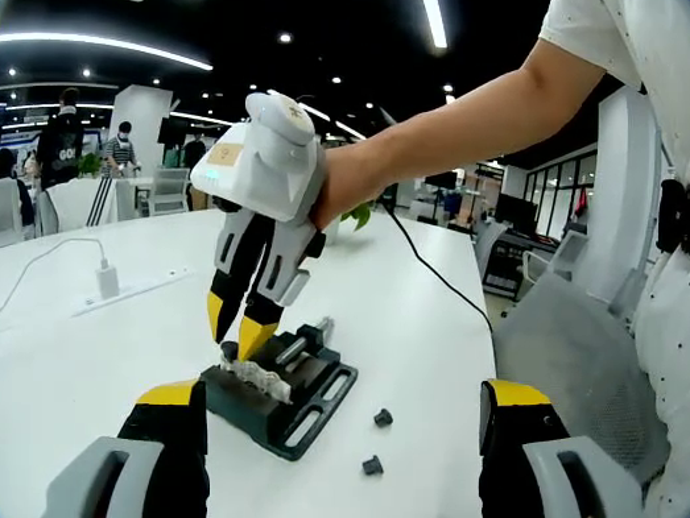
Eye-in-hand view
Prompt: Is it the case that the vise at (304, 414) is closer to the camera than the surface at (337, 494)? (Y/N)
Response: N

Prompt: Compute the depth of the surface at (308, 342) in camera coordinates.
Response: 31.8 centimeters

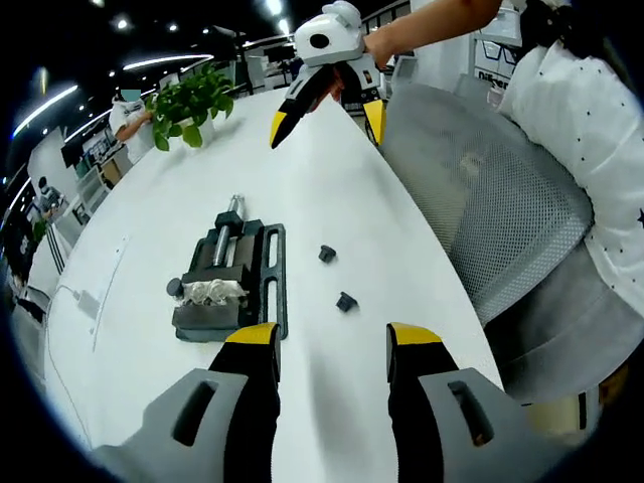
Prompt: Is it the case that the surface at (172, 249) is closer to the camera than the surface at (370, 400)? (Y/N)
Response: N

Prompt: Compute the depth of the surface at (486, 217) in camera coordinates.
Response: 19.8 centimeters

